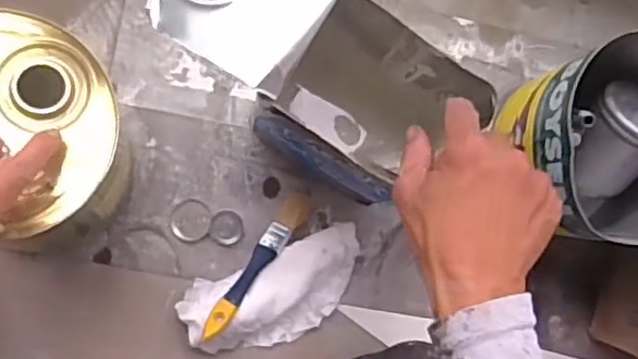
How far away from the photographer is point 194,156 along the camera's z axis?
0.72 meters

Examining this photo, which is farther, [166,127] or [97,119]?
[166,127]

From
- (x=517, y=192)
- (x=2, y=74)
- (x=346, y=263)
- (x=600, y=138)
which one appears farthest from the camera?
(x=346, y=263)

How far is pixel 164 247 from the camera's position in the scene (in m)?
0.71

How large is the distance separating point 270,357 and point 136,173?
232 millimetres

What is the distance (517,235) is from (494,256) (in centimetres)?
1.9

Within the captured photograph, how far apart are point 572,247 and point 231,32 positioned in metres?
0.46

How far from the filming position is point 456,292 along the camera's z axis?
0.39m

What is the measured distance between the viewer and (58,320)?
694 millimetres

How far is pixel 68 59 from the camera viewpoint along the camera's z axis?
498 millimetres

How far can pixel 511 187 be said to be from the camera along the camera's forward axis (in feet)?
1.30

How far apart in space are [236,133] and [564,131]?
327 mm

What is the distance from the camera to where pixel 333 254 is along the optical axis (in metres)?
0.69

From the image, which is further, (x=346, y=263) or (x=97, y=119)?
(x=346, y=263)

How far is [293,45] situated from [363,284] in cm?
33.0

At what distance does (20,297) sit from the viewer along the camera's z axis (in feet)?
2.26

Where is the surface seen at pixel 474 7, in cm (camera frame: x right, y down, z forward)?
(16.9, -18.8, 75.7)

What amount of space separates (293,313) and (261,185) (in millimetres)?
136

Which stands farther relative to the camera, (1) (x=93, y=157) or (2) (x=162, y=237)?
(2) (x=162, y=237)

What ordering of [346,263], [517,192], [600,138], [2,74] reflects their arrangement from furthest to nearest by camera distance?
[346,263], [600,138], [2,74], [517,192]

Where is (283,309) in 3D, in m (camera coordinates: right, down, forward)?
(-0.035, 0.128, 0.685)

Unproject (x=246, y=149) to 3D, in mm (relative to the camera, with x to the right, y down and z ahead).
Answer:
(-75, -31, 723)

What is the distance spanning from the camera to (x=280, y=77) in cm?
49.1
